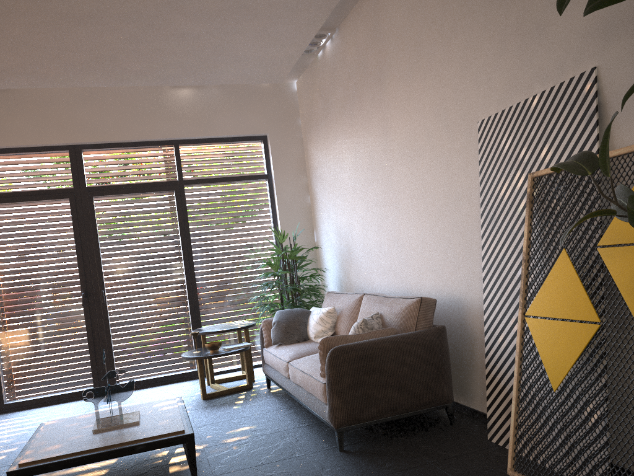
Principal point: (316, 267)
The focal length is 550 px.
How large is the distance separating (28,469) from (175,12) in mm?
3561

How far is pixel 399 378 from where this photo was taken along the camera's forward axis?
12.1 feet

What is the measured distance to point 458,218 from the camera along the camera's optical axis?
3866 millimetres

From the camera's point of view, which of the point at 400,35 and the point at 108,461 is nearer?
the point at 108,461

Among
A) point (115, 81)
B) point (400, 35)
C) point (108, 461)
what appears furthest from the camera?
point (115, 81)

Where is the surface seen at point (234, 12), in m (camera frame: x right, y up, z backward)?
(-0.70, 2.16, -4.63)

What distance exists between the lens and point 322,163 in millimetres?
6426

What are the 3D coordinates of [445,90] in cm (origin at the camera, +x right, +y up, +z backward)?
(90, 124, -383)

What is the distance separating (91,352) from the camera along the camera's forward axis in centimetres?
632

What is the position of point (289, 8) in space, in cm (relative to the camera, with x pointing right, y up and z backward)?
(-24, 222, -468)

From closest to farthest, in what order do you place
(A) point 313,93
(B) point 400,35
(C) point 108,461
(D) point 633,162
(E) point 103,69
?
(D) point 633,162
(C) point 108,461
(B) point 400,35
(E) point 103,69
(A) point 313,93

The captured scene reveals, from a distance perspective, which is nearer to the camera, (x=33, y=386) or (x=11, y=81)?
(x=11, y=81)

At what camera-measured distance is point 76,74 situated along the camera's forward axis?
5566 millimetres

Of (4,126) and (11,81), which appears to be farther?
(4,126)

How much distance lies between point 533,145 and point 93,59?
421cm

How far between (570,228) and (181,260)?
5488 mm

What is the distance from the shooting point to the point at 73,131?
6.22 meters

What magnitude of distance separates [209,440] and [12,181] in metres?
4.02

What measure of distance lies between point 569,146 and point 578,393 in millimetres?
1217

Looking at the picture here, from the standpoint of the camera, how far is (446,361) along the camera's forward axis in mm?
3823

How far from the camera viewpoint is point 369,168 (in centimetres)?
519

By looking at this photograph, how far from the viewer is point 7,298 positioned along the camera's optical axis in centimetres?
614

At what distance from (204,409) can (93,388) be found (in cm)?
153
